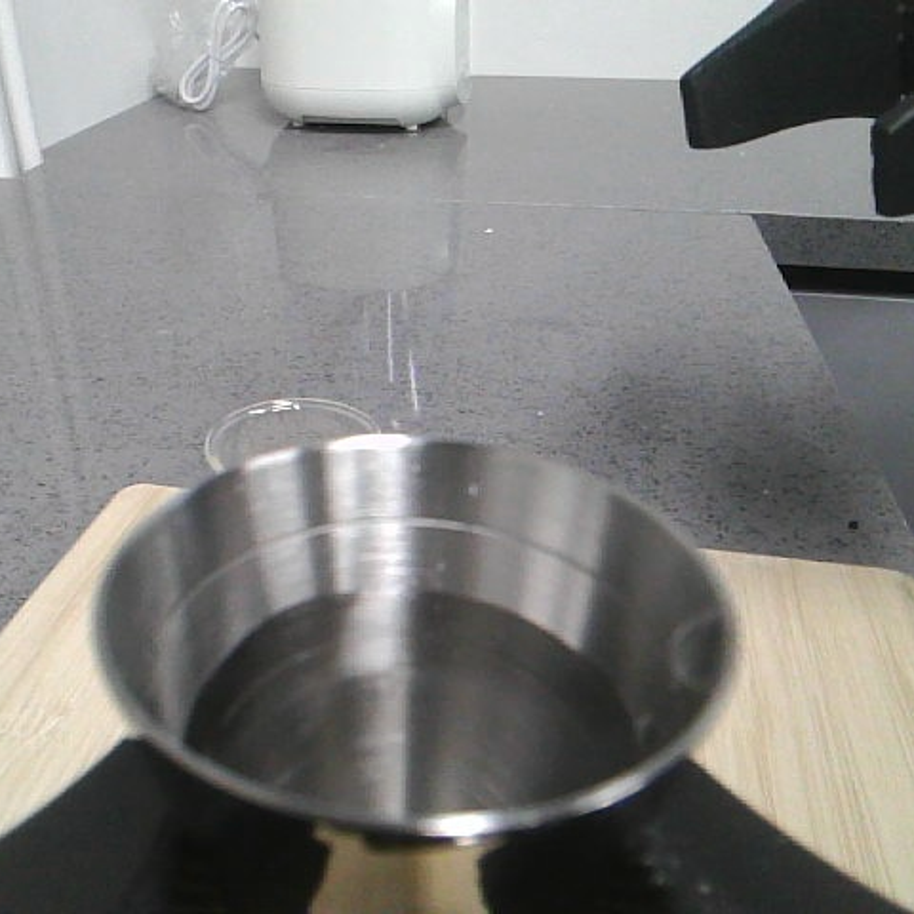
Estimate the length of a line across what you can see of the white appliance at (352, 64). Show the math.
Actual size ≈ 20.8 cm
Edges: (261, 64), (467, 64)
Apparent size = 467 - 261 = 206 px
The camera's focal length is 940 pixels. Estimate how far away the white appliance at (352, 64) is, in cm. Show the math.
Distance = focal length × actual size / apparent size = 940 × 20.8 / 206 = 94.9 cm
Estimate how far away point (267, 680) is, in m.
0.12
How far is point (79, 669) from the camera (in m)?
0.27
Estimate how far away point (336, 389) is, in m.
0.47
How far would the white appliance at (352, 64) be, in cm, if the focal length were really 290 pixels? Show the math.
Distance = focal length × actual size / apparent size = 290 × 20.8 / 206 = 29.3 cm
